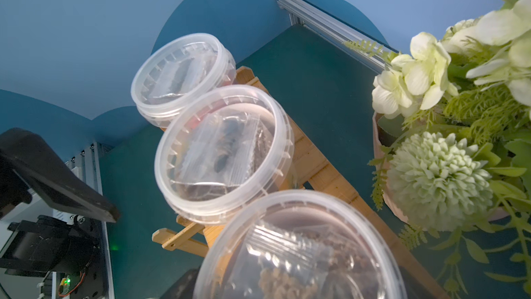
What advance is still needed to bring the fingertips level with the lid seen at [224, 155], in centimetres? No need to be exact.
The lid seen at [224, 155] is 4 centimetres ahead.
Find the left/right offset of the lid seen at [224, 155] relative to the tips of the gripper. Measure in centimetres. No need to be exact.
3 centimetres to the left.
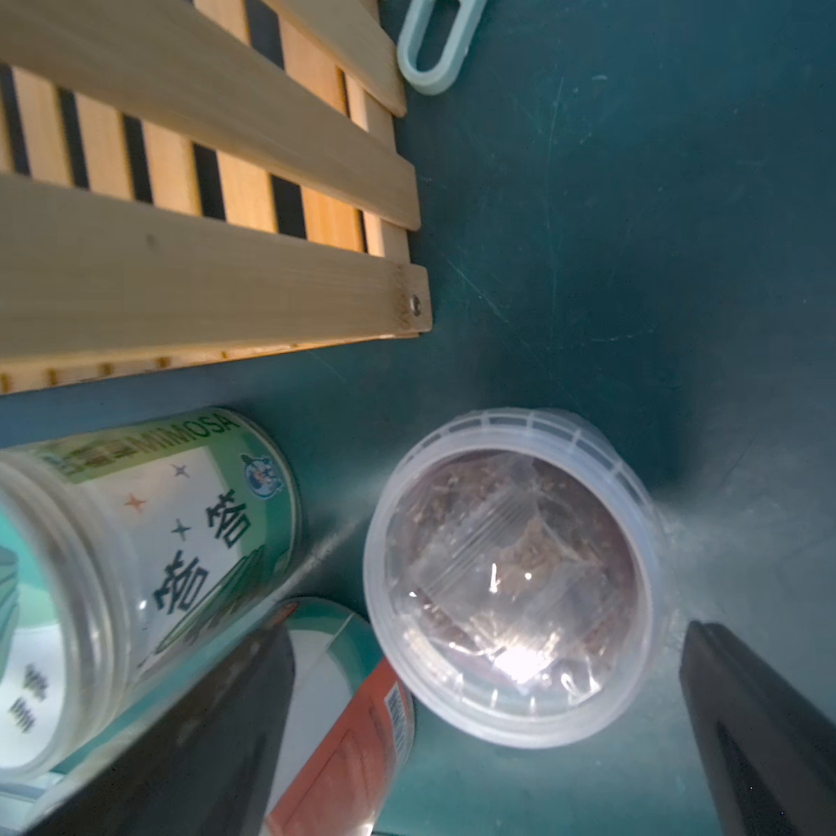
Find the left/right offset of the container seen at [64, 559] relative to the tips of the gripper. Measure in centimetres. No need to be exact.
11 centimetres to the left.
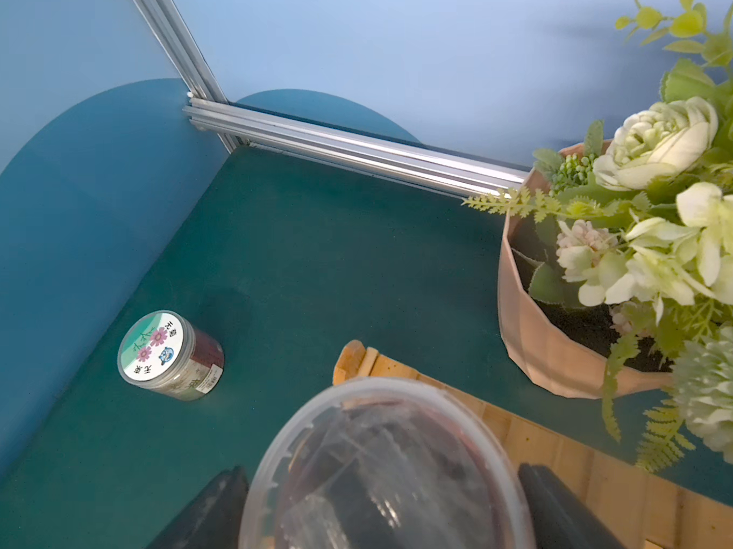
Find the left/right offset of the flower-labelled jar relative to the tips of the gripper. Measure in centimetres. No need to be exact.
22 centimetres to the left.
